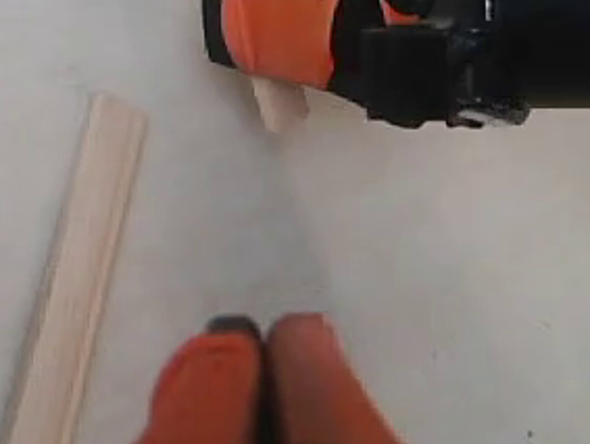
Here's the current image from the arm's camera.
Q1. What is the distance between the camera and the spot at column 415, row 407?
A1. The depth is 15 in.

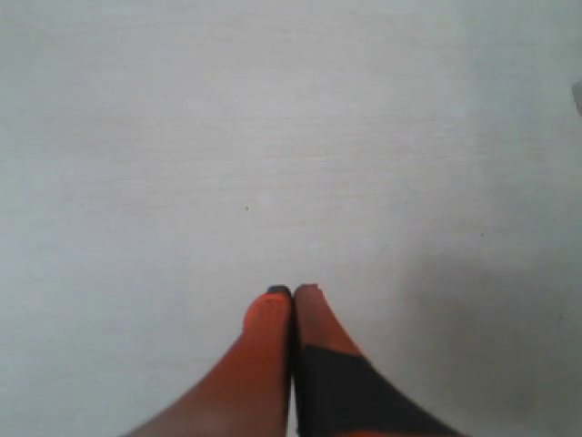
Q2. What is the distance between the camera and the spot at column 318, row 61?
A2. The depth is 9 in.

